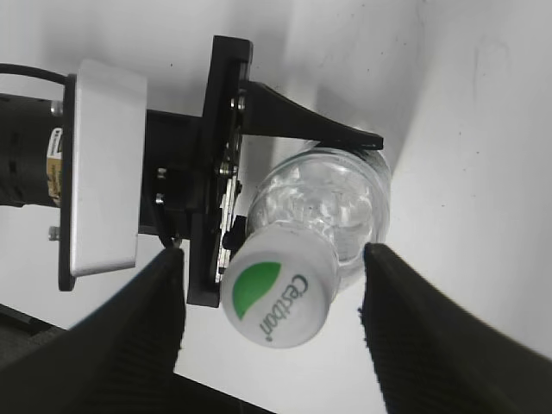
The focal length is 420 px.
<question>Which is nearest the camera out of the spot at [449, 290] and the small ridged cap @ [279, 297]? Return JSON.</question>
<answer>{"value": "small ridged cap @ [279, 297]"}</answer>
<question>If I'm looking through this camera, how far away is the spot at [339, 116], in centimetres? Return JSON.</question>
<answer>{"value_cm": 27.0}</answer>
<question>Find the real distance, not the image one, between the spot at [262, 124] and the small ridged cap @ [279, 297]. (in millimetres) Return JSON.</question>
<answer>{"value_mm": 108}</answer>
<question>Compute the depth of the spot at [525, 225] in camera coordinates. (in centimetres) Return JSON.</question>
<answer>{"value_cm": 25.7}</answer>
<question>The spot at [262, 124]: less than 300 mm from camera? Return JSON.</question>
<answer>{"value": true}</answer>
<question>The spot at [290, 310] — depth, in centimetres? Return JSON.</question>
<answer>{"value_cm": 11.3}</answer>
